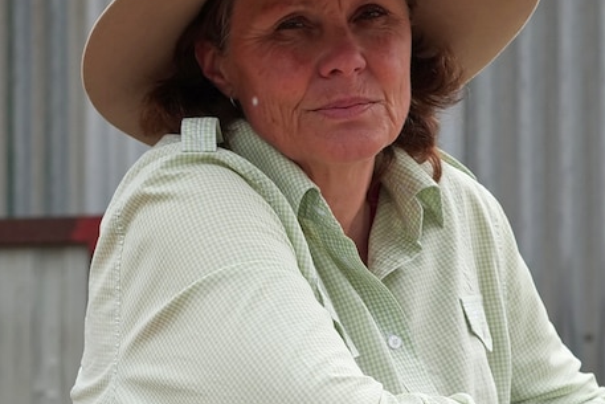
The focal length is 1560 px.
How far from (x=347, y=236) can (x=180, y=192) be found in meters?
0.39

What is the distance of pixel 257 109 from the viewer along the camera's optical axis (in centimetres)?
256

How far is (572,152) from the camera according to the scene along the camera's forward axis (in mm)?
5093

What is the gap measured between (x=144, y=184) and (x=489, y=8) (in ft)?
3.11

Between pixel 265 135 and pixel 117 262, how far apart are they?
388 millimetres

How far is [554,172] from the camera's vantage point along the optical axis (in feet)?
16.8

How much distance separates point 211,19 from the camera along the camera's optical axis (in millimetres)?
2622

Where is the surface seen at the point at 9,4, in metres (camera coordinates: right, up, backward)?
(-0.99, 0.67, -5.34)

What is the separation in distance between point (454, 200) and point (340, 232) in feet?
1.45

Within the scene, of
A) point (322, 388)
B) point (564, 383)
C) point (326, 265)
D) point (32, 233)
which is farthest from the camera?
point (32, 233)

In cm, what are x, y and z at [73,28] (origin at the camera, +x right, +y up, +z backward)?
(-77, 58, -526)

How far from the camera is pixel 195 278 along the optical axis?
2.14 metres

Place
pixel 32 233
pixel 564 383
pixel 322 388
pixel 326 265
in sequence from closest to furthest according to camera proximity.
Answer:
1. pixel 322 388
2. pixel 326 265
3. pixel 564 383
4. pixel 32 233

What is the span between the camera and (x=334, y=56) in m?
2.49

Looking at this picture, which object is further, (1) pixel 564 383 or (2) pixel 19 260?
(2) pixel 19 260

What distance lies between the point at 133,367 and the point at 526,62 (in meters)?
3.19

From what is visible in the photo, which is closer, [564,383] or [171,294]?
[171,294]

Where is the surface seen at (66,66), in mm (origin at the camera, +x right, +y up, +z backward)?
(-787, 452, -5258)

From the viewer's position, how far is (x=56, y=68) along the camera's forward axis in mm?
5276

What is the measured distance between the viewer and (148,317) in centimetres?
215

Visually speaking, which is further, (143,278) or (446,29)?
(446,29)

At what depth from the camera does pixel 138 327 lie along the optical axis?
2161 mm

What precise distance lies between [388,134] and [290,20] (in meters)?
0.24
